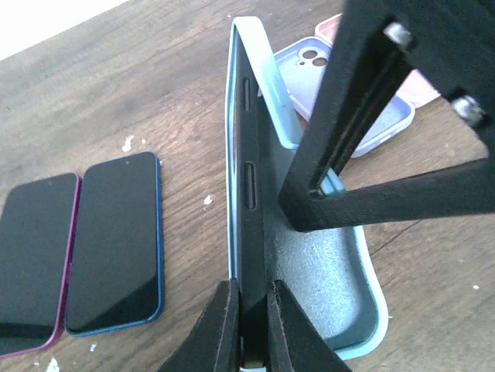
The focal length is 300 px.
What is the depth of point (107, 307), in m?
0.212
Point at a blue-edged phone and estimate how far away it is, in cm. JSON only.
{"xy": [116, 240], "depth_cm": 23.7}
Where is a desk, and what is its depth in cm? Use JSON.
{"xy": [155, 77], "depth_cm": 35.2}
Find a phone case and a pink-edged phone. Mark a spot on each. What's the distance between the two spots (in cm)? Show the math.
Phone case: pixel (329, 271), depth: about 10.6 cm
Pink-edged phone: pixel (31, 256), depth: about 24.1 cm
Difference in the image plane: about 20.6 cm
Depth difference = 24.1 - 10.6 = 13.5 cm
Straight-line distance = sqrt(difference in the image plane^2 + depth difference^2) = sqrt(20.6^2 + 13.5^2) = 24.6 cm
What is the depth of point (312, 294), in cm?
10.6
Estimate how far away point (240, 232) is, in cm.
9.0
